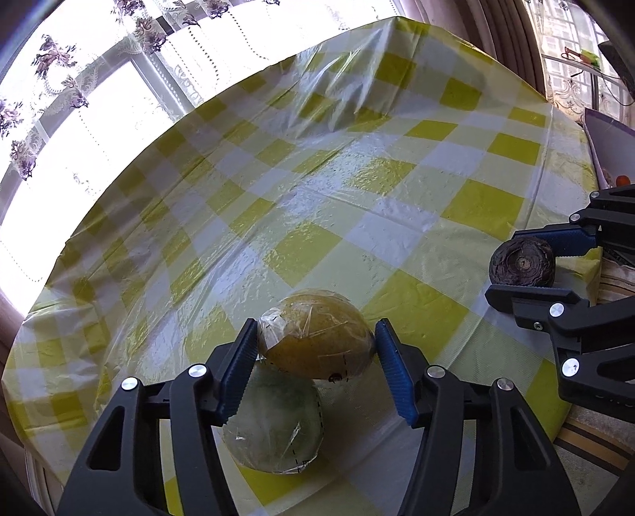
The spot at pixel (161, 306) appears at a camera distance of 26.2 cm.
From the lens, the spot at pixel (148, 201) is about 38.1 cm away.
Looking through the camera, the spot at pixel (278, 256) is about 21.8 cm away.
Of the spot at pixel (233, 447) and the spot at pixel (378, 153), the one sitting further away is the spot at pixel (378, 153).
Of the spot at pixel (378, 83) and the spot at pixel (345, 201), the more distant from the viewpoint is the spot at pixel (378, 83).
